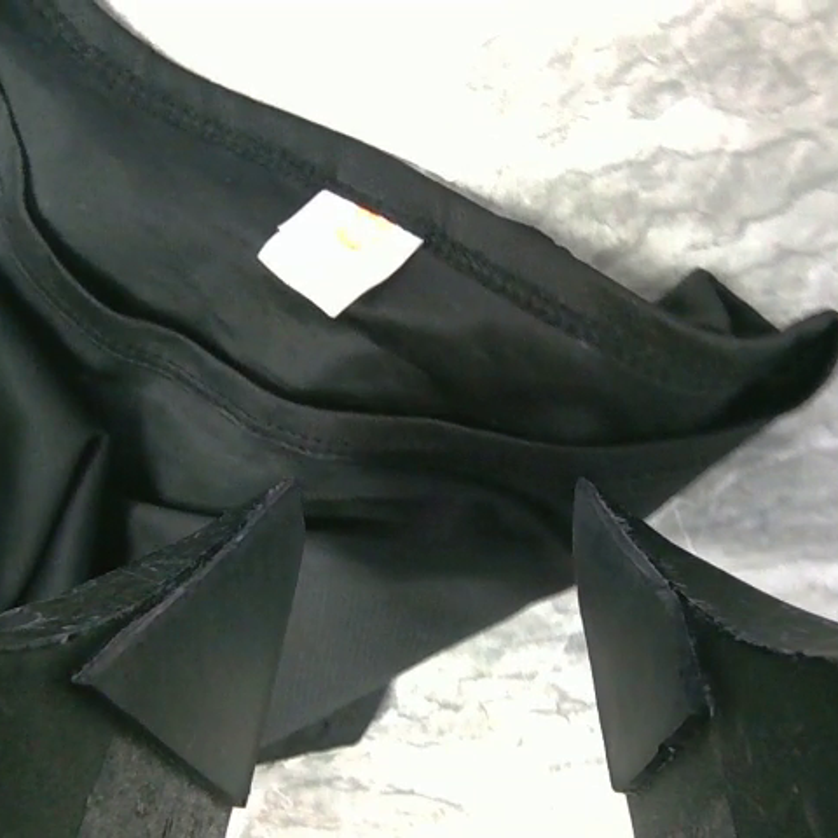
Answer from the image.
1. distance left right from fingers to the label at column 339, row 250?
Probably 2.1 centimetres left.
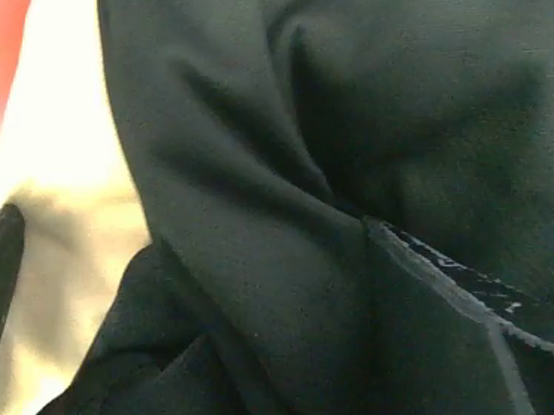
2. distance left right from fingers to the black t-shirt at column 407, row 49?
Probably 4.9 centimetres right.
